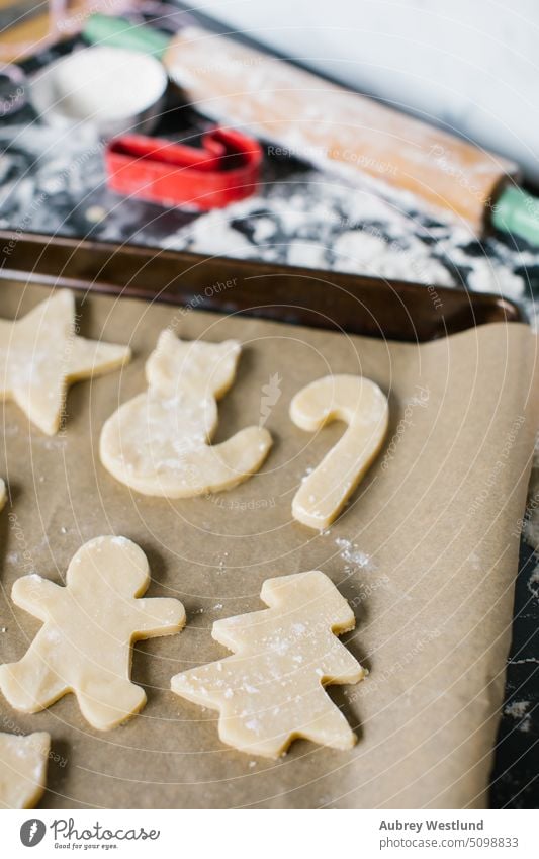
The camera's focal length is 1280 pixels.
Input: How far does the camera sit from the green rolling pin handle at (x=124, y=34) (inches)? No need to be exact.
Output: 30
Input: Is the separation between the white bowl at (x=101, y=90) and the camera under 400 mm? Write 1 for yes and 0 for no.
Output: 0
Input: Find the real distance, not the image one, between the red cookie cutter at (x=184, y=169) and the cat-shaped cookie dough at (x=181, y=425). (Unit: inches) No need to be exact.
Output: 6
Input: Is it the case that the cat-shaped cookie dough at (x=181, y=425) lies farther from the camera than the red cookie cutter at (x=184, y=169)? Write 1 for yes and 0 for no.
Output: 0
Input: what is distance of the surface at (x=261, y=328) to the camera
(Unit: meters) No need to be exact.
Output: 0.63
